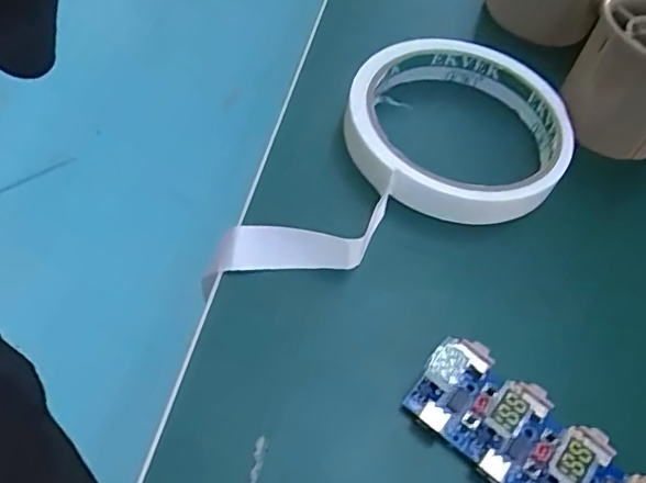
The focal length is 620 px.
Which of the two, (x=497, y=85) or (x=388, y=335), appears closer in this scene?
(x=388, y=335)

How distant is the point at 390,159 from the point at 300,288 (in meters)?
0.059

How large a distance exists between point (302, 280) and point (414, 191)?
54 mm

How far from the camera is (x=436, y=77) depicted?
287 mm

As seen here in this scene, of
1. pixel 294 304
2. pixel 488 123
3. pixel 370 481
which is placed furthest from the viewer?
pixel 488 123

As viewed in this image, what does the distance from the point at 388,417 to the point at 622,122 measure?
0.169 metres

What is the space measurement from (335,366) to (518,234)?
0.102m

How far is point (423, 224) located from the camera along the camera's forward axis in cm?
24.0

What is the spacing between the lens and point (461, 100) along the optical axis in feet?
0.968

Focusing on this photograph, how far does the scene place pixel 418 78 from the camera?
0.288m

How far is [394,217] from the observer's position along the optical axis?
241 mm

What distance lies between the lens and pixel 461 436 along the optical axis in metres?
0.189

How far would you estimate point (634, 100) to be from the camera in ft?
0.850

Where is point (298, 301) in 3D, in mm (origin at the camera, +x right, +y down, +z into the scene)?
(-9, 21, 219)

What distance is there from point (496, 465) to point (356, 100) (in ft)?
0.472

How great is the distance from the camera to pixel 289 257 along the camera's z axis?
0.216 meters

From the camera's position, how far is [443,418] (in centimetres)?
18.8

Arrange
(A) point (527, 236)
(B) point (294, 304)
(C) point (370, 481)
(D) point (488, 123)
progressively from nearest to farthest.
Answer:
1. (C) point (370, 481)
2. (B) point (294, 304)
3. (A) point (527, 236)
4. (D) point (488, 123)

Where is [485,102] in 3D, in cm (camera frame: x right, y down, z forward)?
(7.5, -6.5, 28.9)

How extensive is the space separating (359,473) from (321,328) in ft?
0.163

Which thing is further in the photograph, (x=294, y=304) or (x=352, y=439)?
(x=294, y=304)

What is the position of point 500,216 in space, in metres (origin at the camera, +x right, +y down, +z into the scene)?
(0.068, -0.010, 0.240)

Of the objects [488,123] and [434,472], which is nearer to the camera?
[434,472]
